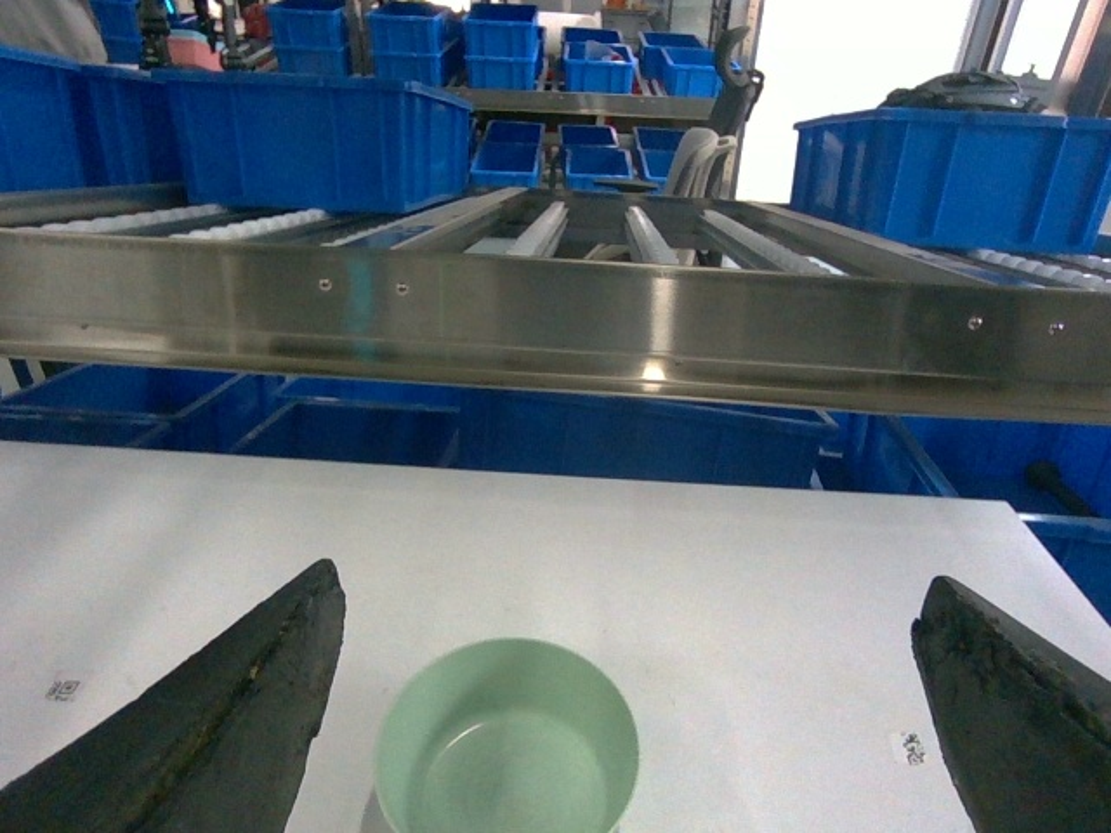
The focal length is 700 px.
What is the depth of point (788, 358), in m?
0.517
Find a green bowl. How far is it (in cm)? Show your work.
Position in the image: (509, 741)
Opposite edges: (379, 735), (636, 735)
Apparent size = 636 - 379 = 257 px
Physical size ≈ 12.3 cm
Depth = focal length × physical size / apparent size = 700 × 12.3 / 257 = 33.5 cm
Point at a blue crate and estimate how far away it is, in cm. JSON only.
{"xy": [946, 174], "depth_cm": 87.4}
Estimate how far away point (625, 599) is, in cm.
46.4
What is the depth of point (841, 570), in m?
0.512
